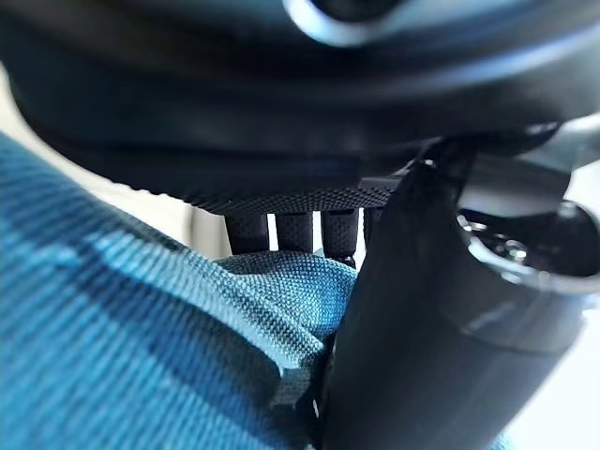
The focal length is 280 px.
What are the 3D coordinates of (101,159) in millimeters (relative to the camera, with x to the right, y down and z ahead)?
(-49, -18, 66)

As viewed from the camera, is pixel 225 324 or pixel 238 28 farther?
pixel 225 324

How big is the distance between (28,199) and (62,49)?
27mm

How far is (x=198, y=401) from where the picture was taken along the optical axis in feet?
0.205

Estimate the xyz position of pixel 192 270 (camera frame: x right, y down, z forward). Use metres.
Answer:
(-0.031, 0.009, 0.074)

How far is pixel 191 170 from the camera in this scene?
0.068 meters

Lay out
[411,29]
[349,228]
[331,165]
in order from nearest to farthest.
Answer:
[411,29]
[331,165]
[349,228]

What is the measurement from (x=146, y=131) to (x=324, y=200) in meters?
0.048

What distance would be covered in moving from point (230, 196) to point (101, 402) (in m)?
0.053

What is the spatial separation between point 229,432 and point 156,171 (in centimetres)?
6.3

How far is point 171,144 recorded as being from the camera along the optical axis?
0.201ft

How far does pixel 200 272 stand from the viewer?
0.076 metres

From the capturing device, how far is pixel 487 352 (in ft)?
0.175

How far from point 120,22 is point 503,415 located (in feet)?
0.332

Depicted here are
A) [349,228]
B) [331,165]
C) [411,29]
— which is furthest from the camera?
[349,228]

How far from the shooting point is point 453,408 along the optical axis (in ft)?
0.198

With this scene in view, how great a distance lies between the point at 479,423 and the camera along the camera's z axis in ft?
0.203

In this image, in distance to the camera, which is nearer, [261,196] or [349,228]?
[261,196]

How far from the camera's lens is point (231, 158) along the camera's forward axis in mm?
64

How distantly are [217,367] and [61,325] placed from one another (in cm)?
3.3

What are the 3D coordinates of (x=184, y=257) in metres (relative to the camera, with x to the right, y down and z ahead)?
(-0.034, 0.006, 0.074)

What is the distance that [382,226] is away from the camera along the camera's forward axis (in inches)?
2.61
